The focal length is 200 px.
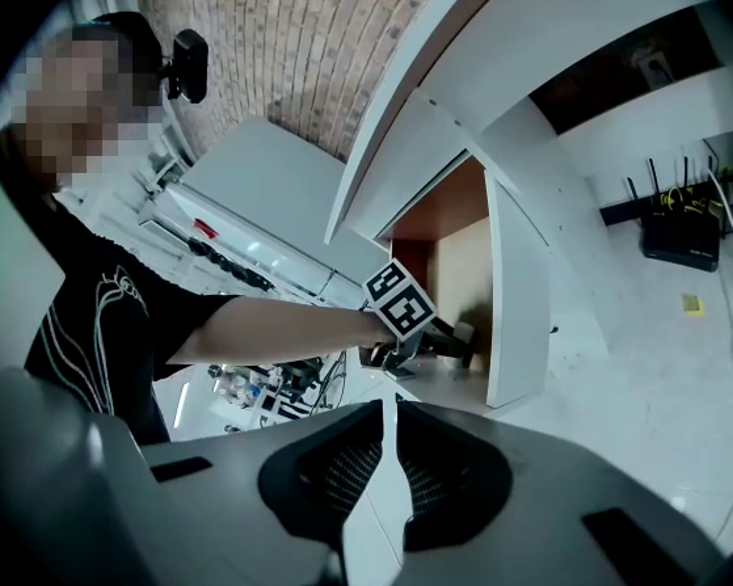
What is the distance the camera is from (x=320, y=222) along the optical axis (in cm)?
84.6

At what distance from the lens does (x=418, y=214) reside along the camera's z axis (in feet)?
1.052

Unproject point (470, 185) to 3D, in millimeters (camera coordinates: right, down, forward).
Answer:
(132, -143, 221)

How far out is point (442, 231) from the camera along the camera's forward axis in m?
0.391

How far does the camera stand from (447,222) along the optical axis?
34.3 cm

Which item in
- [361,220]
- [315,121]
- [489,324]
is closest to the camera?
[489,324]

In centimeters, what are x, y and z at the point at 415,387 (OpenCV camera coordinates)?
(6.1, 12.3, 23.6)

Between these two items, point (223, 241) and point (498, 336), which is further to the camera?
point (223, 241)

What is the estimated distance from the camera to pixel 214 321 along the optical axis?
214 millimetres

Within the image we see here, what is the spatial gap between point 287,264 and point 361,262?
344 mm

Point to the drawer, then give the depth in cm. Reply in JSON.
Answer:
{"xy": [458, 247], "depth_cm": 38.1}

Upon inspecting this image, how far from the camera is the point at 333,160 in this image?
2.906 feet

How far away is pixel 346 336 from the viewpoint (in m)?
0.256

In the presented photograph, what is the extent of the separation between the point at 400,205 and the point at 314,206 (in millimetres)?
664

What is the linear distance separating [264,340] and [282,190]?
0.805 metres

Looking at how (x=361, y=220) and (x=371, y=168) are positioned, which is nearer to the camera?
(x=371, y=168)

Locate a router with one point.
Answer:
(681, 234)

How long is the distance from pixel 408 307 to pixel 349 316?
0.081 metres

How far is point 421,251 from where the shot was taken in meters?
0.491
